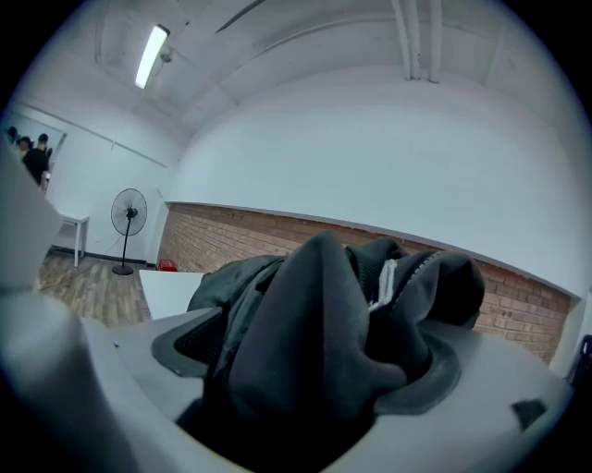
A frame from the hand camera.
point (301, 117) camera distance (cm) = 88.2
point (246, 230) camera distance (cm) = 104.9
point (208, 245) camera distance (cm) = 125.9
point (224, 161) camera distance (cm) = 123.3
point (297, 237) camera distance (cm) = 83.9
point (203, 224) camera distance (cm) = 137.8
